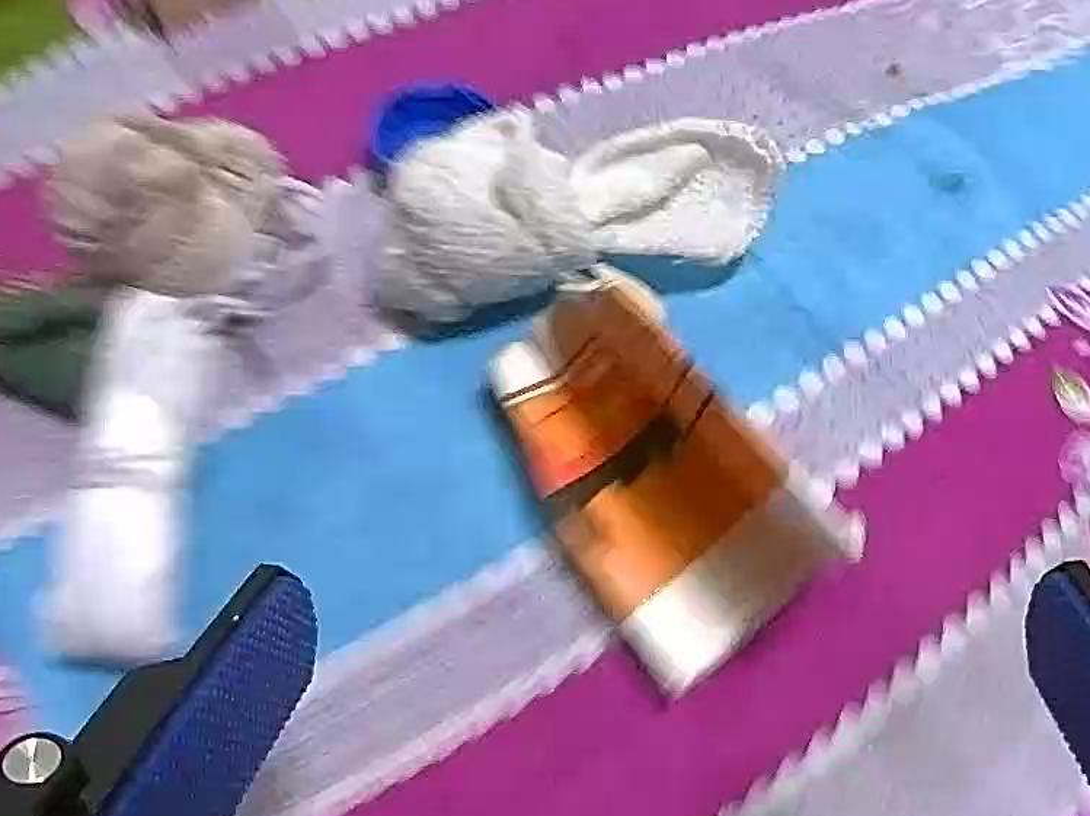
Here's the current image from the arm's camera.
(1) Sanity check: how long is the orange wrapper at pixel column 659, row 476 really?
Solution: 3.6 in
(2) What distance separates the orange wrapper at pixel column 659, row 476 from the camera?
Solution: 8.1 in
